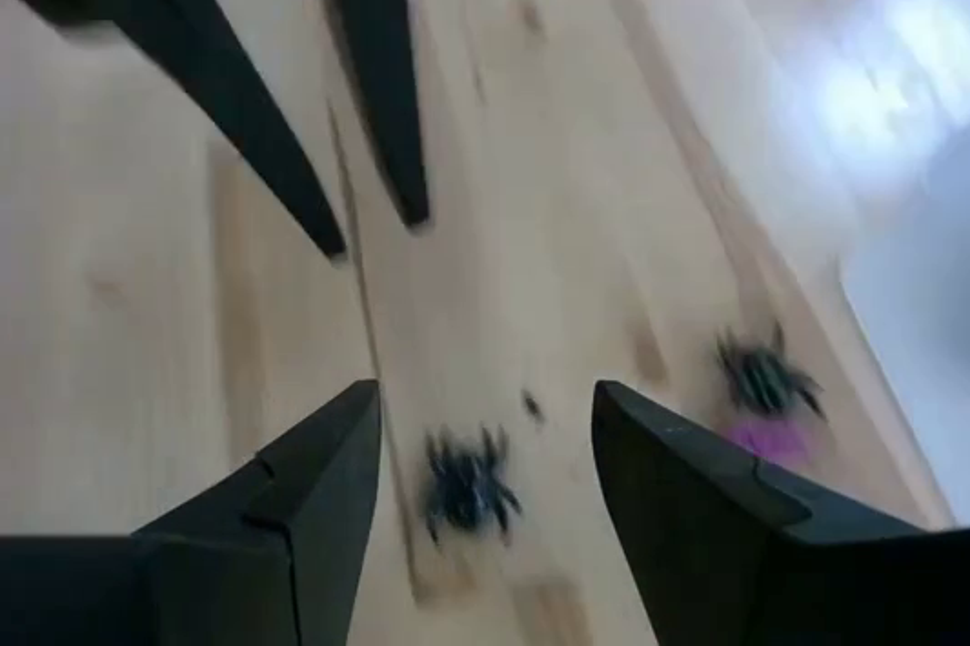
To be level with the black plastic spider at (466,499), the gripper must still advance 3.9 cm.
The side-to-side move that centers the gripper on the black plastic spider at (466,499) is 0.3 cm left.
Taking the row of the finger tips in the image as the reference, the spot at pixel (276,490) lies below it.
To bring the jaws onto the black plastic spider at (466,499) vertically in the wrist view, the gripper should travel 4.9 cm down.
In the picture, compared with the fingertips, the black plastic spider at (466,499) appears lower.
